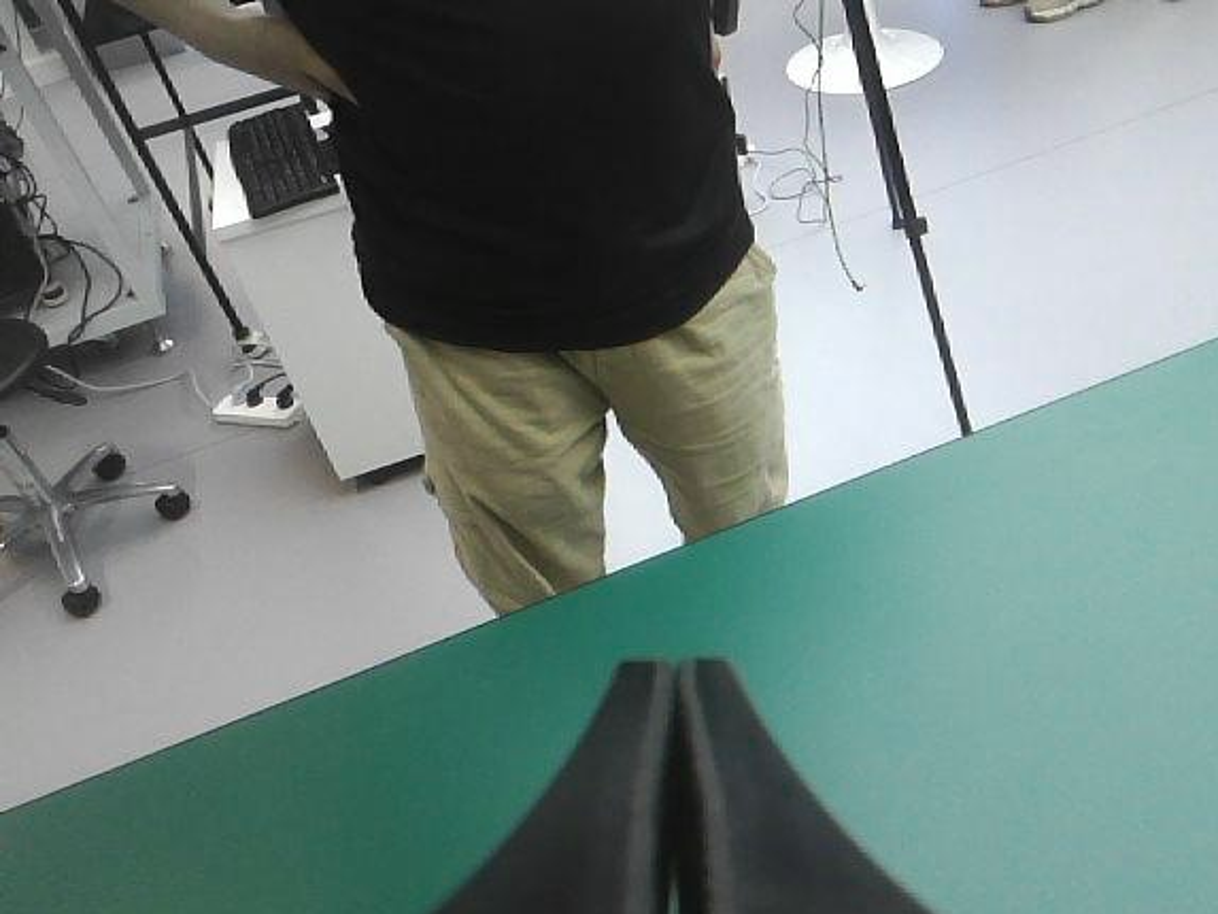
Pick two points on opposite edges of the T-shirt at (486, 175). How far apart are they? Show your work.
Physical size ≈ 32.4 cm
Endpoints: (343, 175), (736, 175)
Apparent size = 736 - 343 = 393 px
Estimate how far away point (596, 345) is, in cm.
92.0
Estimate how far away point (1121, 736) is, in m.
0.554
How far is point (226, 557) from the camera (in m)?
2.075
